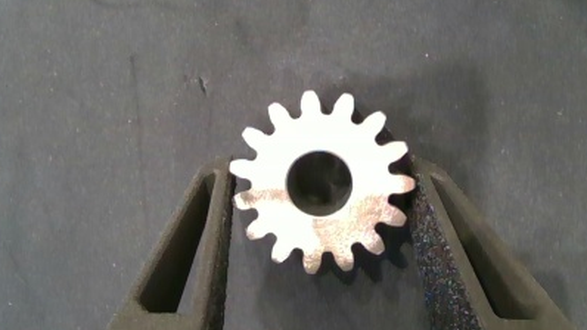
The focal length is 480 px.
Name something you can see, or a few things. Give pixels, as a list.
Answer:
- loose gear (322, 199)

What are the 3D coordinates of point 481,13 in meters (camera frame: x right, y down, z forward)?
(0.049, -0.039, 0.127)

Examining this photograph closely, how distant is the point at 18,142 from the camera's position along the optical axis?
0.140 meters

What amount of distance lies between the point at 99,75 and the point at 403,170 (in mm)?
90

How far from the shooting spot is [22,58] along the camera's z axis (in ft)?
0.454

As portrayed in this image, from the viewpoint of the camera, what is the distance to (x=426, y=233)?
10.8cm

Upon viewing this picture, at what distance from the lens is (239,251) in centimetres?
13.7

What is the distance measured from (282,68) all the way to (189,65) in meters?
0.026

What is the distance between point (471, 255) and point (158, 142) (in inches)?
3.47

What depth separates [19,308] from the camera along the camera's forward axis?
14.4 cm

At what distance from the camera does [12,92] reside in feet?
0.457

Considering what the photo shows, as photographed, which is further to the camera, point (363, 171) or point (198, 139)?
point (198, 139)

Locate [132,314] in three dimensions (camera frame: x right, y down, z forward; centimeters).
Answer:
(-2.5, 2.4, 7.3)

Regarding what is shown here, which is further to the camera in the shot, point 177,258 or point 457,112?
point 457,112

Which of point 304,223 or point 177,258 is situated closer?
point 177,258

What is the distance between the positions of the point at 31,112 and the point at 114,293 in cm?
5.9

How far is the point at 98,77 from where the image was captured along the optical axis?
0.449ft

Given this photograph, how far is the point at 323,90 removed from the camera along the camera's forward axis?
0.431 feet
